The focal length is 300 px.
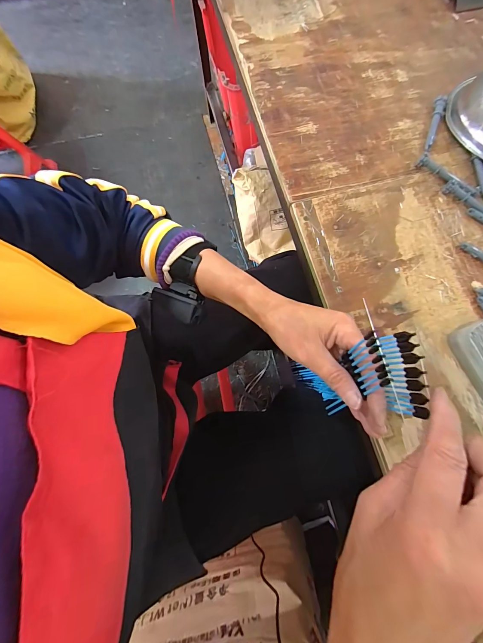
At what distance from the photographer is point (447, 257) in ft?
1.22

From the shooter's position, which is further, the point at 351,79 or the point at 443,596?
the point at 351,79

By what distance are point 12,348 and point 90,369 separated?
6.0 cm

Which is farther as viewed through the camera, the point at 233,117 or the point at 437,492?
the point at 233,117

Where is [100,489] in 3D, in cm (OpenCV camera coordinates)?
(-9.2, 10.6, 23.4)

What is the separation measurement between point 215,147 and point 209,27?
0.47 m

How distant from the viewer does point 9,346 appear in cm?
19.8

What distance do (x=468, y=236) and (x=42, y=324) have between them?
1.592ft

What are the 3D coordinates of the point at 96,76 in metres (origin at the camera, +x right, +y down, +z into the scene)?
(-0.759, -1.298, 1.390)

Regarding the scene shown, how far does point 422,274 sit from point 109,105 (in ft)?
5.44

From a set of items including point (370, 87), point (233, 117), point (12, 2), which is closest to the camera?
point (370, 87)

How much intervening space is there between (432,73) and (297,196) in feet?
1.13

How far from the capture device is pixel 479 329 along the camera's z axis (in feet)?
1.12

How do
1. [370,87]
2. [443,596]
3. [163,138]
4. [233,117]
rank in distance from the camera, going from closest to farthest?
[443,596] < [370,87] < [233,117] < [163,138]

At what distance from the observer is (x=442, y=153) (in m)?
0.39

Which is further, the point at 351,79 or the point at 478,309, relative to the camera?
the point at 351,79

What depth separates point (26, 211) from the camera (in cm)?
24.0

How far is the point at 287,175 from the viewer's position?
0.39 metres

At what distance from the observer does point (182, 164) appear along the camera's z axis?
1.24 meters

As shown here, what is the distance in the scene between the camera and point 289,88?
0.41m

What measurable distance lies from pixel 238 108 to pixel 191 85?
751 millimetres

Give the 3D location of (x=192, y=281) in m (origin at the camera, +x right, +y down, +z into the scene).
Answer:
(-0.054, -0.052, 0.342)

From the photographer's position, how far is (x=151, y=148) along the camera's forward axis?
1291 mm
